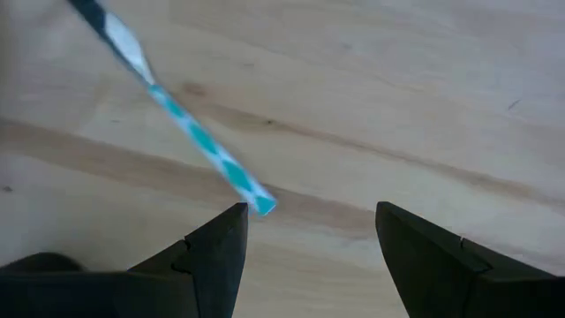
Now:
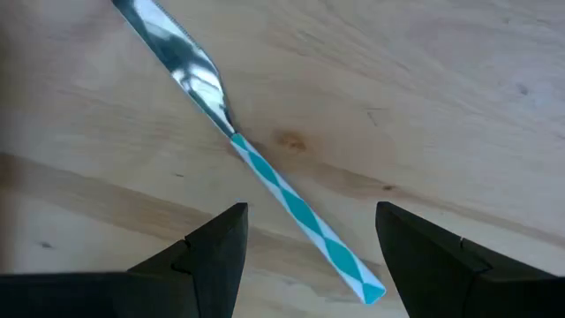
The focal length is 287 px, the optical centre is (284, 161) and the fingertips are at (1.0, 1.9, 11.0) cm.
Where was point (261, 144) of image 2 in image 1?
[174, 93]
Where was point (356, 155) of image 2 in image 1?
[242, 98]
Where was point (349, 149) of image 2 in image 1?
[237, 94]
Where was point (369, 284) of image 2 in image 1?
[262, 197]
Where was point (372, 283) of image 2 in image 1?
[265, 197]
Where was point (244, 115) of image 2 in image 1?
[161, 72]
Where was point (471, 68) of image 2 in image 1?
[312, 34]
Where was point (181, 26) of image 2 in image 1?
[115, 14]
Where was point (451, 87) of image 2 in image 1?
[300, 47]
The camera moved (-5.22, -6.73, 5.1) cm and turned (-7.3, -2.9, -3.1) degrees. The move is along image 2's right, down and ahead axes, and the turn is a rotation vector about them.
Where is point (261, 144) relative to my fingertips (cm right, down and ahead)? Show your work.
Same point in image 1: (174, 93)
Lens distortion: small
Corrected for the turn = (174, 93) rotated by (7.3, 2.9, 3.1) degrees = (191, 49)
Parallax in y = 49 − 144 = -95 px
Pixels from centre = 49 − 161 = -112 px
Depth = (focal length × move down − pixels from centre × move ahead) / parallax = (287 × (-6.73) − (-112) × 5.1) / (-95) = (-1931.51 − (-571.2)) / (-95) = -1360.31 / (-95) = 14.3 cm
Right of the camera = (x − centre x) × depth / focal length = (261 − 284) × 14.3 / 287 = -1.1 cm
Down from the camera = (y − centre y) × depth / focal length = (144 − 161) × 14.3 / 287 = -0.8 cm
Offset = (right, down, depth) − fingertips = (-1.1, -0.8, 14.3) − (1.0, 1.9, 11.0) = (-2.1, -2.7, 3.3) cm
Is that point where the fingertips would close? no
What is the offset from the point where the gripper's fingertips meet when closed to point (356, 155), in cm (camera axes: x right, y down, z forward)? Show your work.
Same point in image 1: (242, 98)
Lens distortion: small
Corrected for the turn = (242, 98) rotated by (7.3, 2.9, 3.1) degrees = (260, 57)
Parallax in y = 57 − 155 = -98 px
Pixels from centre = 57 − 161 = -104 px
Depth = (focal length × move down − pixels from centre × move ahead) / parallax = (287 × (-6.73) − (-104) × 5.1) / (-98) = (-1931.51 − (-530.4)) / (-98) = -1401.11 / (-98) = 14.3 cm
Right of the camera = (x − centre x) × depth / focal length = (356 − 284) × 14.3 / 287 = 3.6 cm
Down from the camera = (y − centre y) × depth / focal length = (155 − 161) × 14.3 / 287 = -0.3 cm
Offset = (right, down, depth) − fingertips = (3.6, -0.3, 14.3) − (1.0, 1.9, 11.0) = (2.6, -2.2, 3.3) cm
Is that point where the fingertips would close? no
